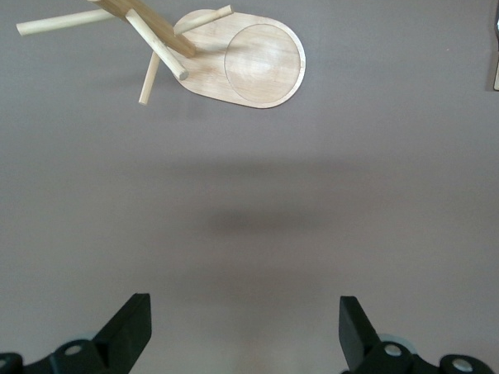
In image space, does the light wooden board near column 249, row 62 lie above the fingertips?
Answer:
yes
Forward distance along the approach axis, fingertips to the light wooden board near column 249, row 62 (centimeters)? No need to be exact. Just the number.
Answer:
36
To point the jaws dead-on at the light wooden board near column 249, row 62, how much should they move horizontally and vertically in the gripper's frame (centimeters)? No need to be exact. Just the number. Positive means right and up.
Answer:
-2, 22
